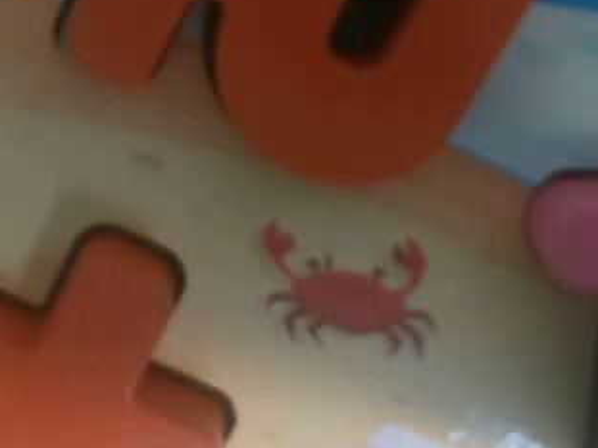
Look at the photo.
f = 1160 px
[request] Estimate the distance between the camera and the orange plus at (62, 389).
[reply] Approximately 12.6 cm.
